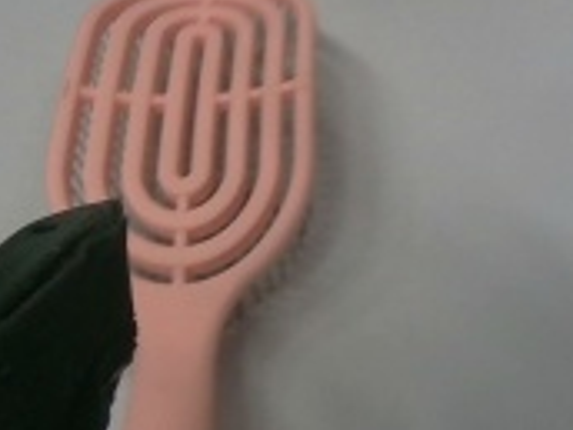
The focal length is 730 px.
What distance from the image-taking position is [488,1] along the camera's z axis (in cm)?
26.1

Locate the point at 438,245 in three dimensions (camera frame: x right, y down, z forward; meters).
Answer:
(0.046, 0.009, 0.215)

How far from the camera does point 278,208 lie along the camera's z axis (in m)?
0.20

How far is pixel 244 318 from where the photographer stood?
212mm

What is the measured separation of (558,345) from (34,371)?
0.16 m

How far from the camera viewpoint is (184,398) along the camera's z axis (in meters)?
0.18

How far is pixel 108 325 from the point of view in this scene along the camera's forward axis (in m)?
0.09

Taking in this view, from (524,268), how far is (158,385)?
107 mm

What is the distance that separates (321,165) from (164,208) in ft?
0.18

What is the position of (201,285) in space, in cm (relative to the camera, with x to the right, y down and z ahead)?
(-2.1, 1.8, 19.3)

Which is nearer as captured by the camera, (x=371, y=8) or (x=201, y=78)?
(x=201, y=78)

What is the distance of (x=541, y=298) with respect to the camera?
20.2cm

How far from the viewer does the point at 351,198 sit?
0.23 metres

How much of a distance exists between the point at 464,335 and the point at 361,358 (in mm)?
30

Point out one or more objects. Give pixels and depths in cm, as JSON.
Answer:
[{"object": "hairbrush", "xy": [188, 135], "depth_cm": 21.4}]

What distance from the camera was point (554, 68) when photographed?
0.24m

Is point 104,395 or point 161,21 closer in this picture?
point 104,395

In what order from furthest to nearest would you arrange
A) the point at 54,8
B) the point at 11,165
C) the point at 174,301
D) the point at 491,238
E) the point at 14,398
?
the point at 54,8
the point at 11,165
the point at 491,238
the point at 174,301
the point at 14,398
